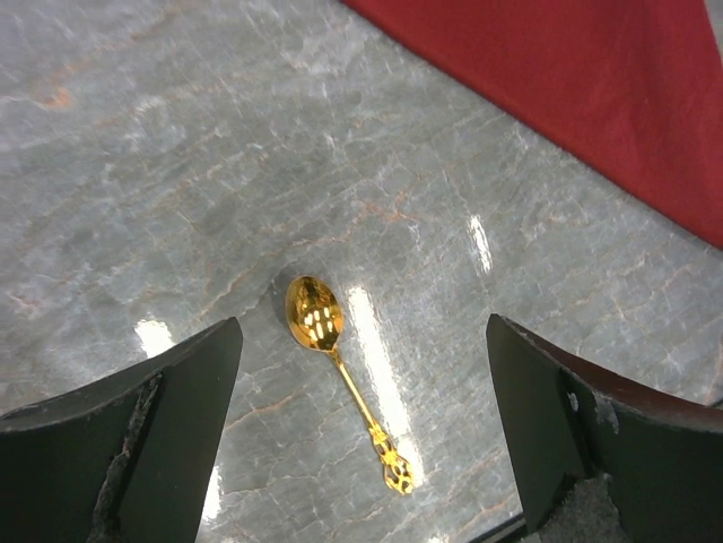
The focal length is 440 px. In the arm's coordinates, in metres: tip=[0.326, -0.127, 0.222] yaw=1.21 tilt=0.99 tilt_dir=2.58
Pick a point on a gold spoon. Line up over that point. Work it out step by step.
Gold spoon: pixel (314, 317)
Going straight down, the gripper lands at: (294, 319)
Gap right in the image ≈ 0.014 m
Gap up in the image ≈ 0.002 m
Image right, in the arm's axes = (cos(yaw), sin(yaw)) = (cos(1.21), sin(1.21)) = (0.353, 0.936)
Image up, in the arm's axes = (-sin(yaw), cos(yaw)) = (-0.936, 0.353)
Move = gap right * image right + gap up * image up = 0.014 * (0.353, 0.936) + 0.002 * (-0.936, 0.353) = (0.003, 0.014) m
Goal = tip + move = (0.326, -0.127) + (0.003, 0.014) = (0.329, -0.113) m
Distance to move = sqrt(0.003^2 + 0.014^2) = 0.014 m
Lined up before the move (within 0.02 m)? 0.014 < 0.02, so yes
